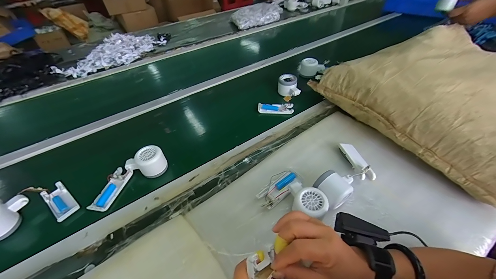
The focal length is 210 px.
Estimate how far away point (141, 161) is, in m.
0.441
